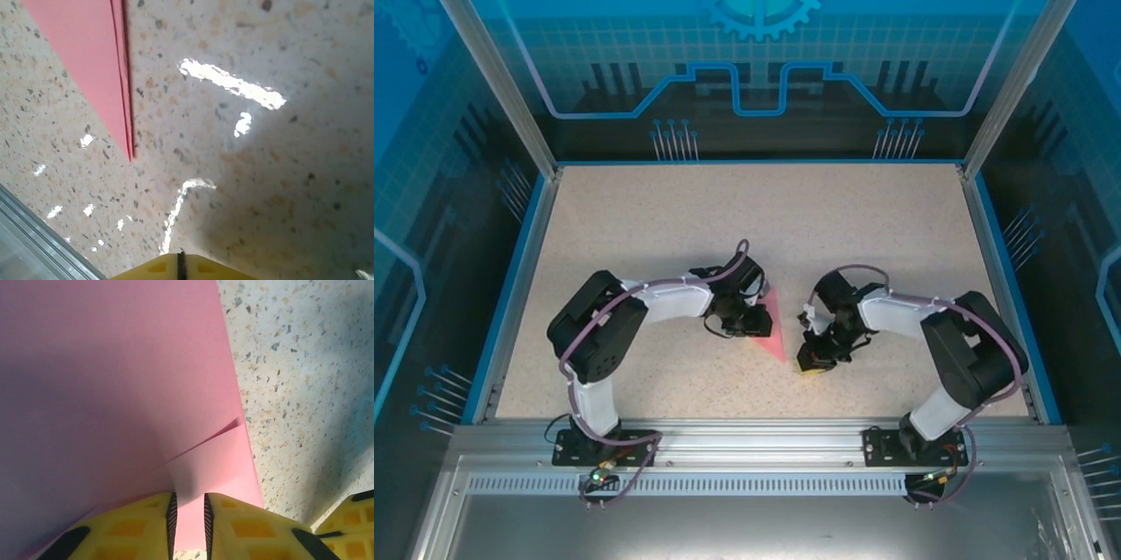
the rail located at (13, 212) side relative to gripper (left/right): Left
forward distance from the fingertips along the approach axis to the rail located at (13, 212): 13.2 cm
